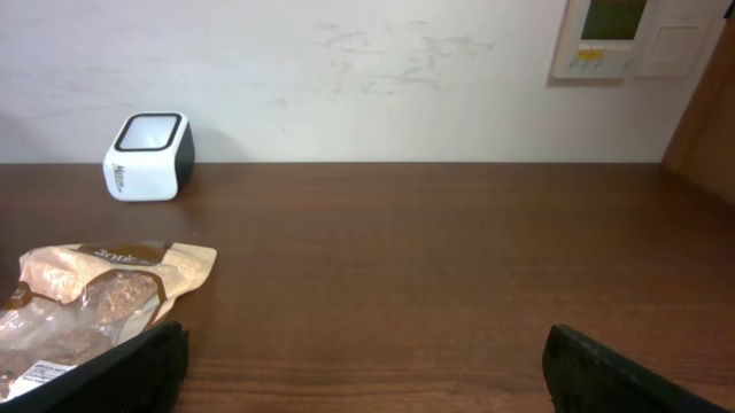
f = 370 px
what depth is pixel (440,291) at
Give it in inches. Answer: 14.2
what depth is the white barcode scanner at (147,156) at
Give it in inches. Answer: 19.0
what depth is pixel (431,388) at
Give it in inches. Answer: 10.6
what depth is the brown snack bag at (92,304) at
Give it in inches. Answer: 11.5
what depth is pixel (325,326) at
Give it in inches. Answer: 12.6
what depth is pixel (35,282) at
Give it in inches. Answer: 11.5
